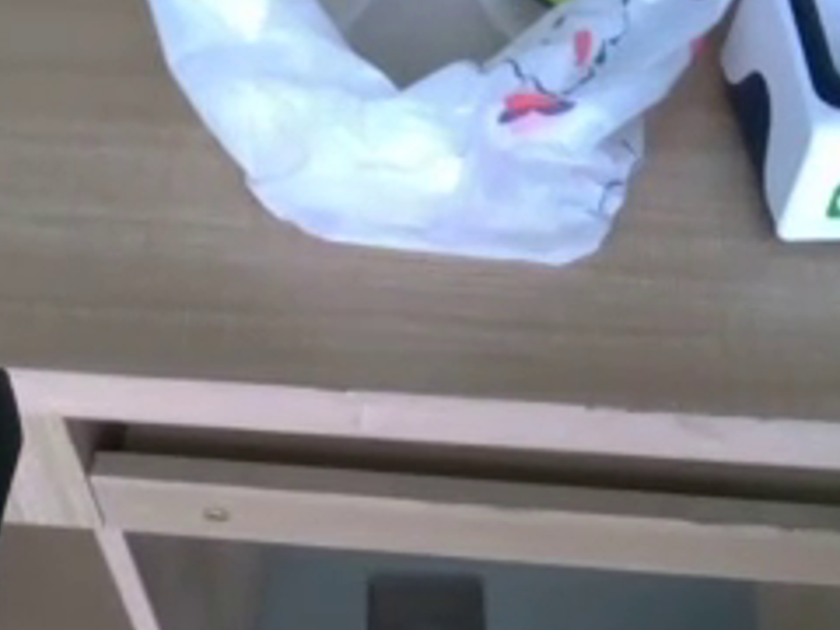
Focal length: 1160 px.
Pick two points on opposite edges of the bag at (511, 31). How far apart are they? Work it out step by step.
True size ~ 21.3 cm
Opposite edges: (159, 31), (705, 31)
Size in the image = 705 - 159 = 546 px
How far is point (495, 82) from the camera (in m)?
0.383
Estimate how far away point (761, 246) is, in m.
0.447
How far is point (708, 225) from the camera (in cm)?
45.3
